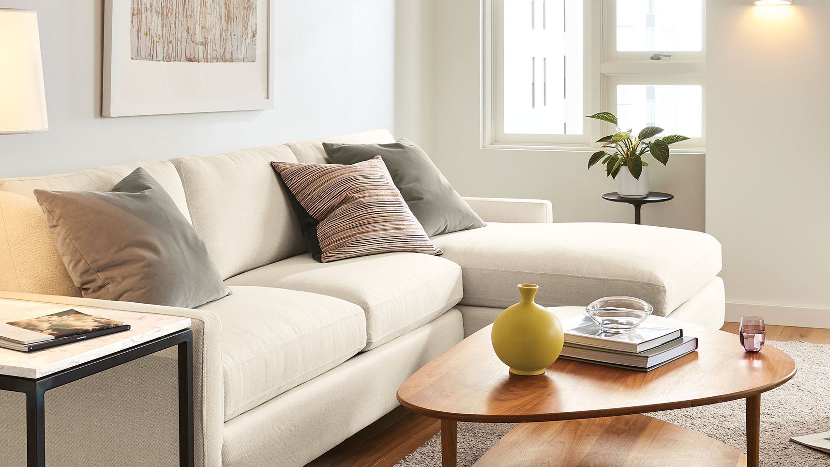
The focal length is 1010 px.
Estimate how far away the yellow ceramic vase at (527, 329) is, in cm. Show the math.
Edges: (527, 283), (527, 375)
Physical span ≈ 22.8 cm
Span in the image = 375 − 283 = 92 px
Distance from the camera = focal length × physical span / span in the image = 1010 × 22.8 / 92 = 250.3 cm
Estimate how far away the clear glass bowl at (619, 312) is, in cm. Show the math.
Edges: (585, 308), (652, 308)
Physical span ≈ 18.8 cm
Span in the image = 652 − 585 = 67 px
Distance from the camera = focal length × physical span / span in the image = 1010 × 18.8 / 67 = 283.4 cm
